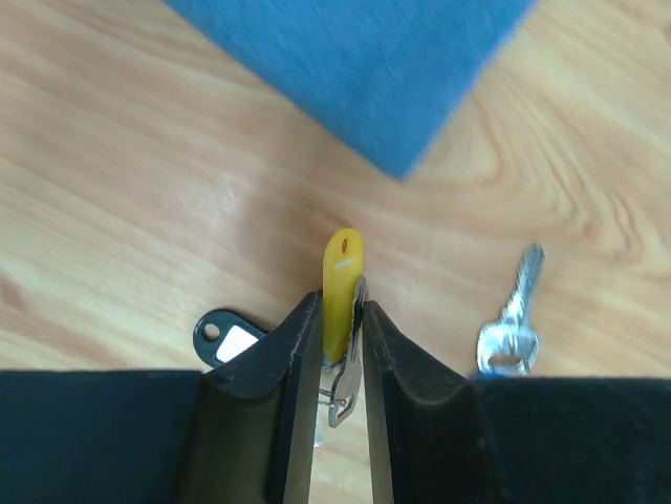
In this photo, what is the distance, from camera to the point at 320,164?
14.1 cm

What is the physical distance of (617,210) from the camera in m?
0.16

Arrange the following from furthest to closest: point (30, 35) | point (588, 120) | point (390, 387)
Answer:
point (588, 120) > point (30, 35) > point (390, 387)

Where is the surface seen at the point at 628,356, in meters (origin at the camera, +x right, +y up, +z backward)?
(0.124, -0.043, -0.175)

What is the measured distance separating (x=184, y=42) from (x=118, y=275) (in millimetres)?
80

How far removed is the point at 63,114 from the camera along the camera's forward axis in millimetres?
128

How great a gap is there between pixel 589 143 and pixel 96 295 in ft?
0.61

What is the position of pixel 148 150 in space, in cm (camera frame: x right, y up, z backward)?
(-6.4, 3.4, -13.4)

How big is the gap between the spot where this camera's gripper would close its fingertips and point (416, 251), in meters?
0.04

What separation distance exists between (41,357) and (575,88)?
0.703ft

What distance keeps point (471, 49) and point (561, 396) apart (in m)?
0.11

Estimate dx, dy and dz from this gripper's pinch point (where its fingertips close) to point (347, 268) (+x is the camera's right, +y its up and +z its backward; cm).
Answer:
(0.3, 1.4, 1.3)

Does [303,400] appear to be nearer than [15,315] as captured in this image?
Yes

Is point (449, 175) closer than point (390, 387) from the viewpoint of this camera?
No

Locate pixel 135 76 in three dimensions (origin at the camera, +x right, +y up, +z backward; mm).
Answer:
(-65, 57, -128)

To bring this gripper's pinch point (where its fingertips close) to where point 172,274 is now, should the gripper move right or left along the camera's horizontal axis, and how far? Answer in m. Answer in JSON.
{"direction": "left", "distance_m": 0.059}

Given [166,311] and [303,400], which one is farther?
[166,311]

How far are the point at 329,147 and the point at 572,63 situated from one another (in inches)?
3.60

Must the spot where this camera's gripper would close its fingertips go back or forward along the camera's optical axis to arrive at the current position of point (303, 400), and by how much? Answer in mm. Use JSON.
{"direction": "back", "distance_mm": 58}

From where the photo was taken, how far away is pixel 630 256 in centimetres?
16.4

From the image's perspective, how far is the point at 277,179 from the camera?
0.460 ft

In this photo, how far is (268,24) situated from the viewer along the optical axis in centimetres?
11.3

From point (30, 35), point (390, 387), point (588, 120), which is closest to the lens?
point (390, 387)

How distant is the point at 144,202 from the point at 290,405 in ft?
0.32

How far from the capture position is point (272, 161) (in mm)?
139

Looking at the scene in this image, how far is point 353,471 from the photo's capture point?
0.17 metres

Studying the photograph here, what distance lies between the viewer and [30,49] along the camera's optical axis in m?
0.12
